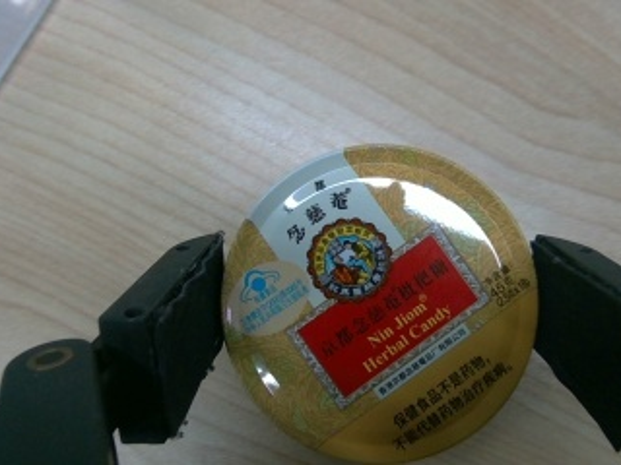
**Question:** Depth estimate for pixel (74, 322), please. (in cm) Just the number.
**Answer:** 11.6

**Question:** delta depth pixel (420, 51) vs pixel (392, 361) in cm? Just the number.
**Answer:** 3.7

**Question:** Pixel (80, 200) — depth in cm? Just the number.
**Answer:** 11.8

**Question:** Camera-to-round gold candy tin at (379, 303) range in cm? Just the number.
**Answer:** 8.0

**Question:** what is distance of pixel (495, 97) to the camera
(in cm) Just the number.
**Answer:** 11.5

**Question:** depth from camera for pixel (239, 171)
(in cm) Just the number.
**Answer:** 11.6

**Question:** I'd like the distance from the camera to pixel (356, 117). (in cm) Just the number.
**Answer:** 11.6

